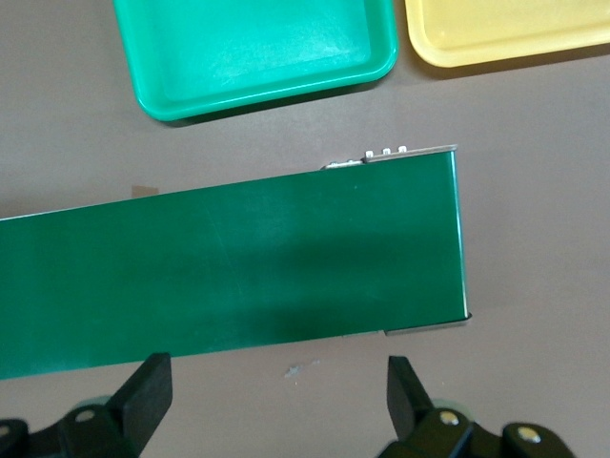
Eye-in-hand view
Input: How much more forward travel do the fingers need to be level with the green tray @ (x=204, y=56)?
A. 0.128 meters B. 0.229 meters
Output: B.
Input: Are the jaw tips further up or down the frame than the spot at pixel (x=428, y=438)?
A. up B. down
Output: A.
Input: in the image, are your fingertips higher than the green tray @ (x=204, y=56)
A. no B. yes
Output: A.
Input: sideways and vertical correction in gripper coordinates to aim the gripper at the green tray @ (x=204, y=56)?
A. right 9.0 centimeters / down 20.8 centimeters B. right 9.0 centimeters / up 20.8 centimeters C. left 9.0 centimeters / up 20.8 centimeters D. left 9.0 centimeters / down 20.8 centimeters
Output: C.
